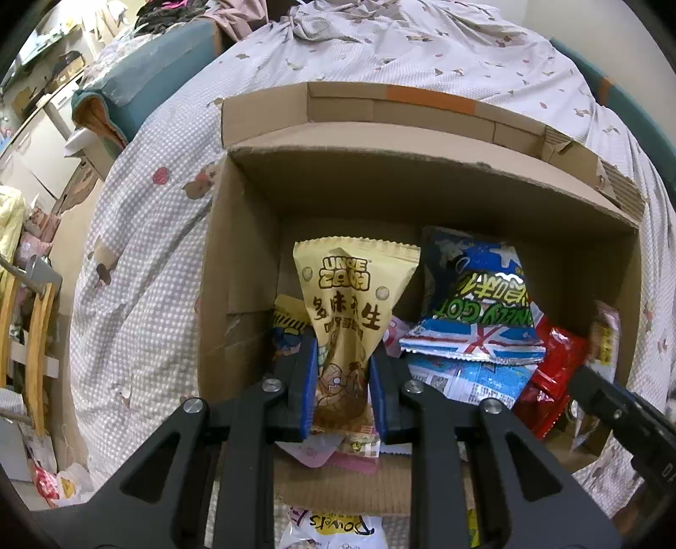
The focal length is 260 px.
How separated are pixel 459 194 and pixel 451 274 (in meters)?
0.049

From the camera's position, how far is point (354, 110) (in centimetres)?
23.9

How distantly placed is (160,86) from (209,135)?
0.155 meters

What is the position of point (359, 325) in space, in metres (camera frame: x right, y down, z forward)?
(0.008, 0.022, 0.102)

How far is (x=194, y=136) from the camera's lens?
277 mm

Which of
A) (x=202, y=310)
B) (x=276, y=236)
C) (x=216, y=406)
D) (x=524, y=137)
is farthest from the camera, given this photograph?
(x=524, y=137)

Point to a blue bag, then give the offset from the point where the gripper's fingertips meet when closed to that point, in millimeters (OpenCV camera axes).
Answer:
[478,304], offset (77, -16, -1)

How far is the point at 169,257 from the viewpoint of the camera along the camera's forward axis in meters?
0.240

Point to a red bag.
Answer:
(554, 372)

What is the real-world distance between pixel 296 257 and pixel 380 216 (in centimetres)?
9.9

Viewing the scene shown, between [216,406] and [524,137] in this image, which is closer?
[216,406]

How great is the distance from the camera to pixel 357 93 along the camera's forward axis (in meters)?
0.228

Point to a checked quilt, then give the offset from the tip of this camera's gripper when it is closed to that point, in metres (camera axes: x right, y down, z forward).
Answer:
(140,262), offset (-0.230, -0.045, 0.104)

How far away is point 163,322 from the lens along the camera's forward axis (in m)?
0.210

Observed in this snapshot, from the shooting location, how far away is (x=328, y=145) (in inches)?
4.21

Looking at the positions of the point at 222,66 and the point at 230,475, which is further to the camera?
the point at 222,66

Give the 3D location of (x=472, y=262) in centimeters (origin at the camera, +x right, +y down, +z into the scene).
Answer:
(7.9, -0.5, 14.0)

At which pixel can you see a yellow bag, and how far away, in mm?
[347,313], 107 mm

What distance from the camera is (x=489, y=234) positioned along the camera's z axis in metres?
0.195

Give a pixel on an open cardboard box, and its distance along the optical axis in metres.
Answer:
[423,186], 0.130 metres

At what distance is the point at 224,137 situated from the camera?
0.110m

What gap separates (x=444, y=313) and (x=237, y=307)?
4.55 inches

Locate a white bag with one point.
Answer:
[334, 528]
